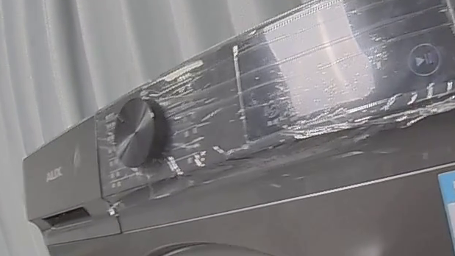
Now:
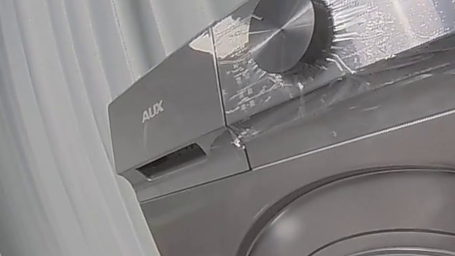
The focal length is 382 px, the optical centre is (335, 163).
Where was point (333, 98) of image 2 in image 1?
[172, 189]
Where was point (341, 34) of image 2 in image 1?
[176, 141]
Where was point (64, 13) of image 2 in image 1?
[4, 39]
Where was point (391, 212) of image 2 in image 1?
out of view
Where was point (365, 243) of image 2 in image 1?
out of view
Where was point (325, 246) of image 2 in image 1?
out of view
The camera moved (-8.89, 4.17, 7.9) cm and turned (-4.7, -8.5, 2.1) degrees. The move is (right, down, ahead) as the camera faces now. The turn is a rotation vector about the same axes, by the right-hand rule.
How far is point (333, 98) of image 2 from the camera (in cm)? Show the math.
Match in image 1: (172, 189)
Lens distortion: too large to triangulate
Estimated depth ≈ 24.4 cm
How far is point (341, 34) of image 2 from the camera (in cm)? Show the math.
Match in image 1: (176, 141)
Lens distortion: too large to triangulate
Estimated depth ≈ 22.7 cm
